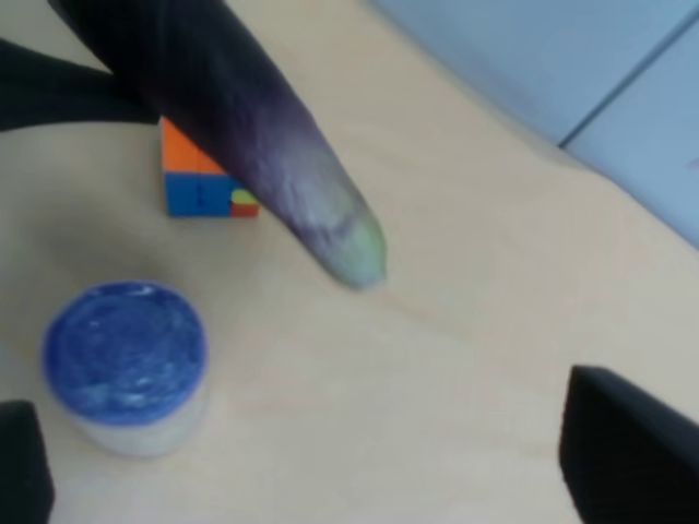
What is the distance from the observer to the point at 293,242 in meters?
0.426

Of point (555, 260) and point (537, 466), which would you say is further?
point (555, 260)

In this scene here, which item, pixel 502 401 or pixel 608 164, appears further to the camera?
pixel 608 164

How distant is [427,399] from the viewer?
1.346ft

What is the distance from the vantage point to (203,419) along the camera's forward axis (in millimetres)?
374

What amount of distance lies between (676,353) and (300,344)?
26.3cm

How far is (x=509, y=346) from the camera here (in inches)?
17.20

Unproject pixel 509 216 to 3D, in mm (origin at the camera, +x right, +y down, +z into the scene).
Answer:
(108, -42, 475)

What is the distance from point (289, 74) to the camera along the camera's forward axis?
1.551 feet

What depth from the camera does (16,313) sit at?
1.216 ft

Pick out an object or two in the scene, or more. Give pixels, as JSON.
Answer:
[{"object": "eggplant", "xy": [235, 121]}]

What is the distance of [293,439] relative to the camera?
0.382 m

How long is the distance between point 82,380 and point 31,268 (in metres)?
0.151

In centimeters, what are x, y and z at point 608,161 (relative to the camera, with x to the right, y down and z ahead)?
(18.3, -8.3, 49.0)

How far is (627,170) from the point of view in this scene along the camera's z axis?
486 millimetres

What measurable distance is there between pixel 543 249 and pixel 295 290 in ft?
0.591

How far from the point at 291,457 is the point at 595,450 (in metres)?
0.286

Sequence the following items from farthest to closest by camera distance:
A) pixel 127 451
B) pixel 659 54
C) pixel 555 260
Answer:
pixel 555 260 > pixel 659 54 > pixel 127 451
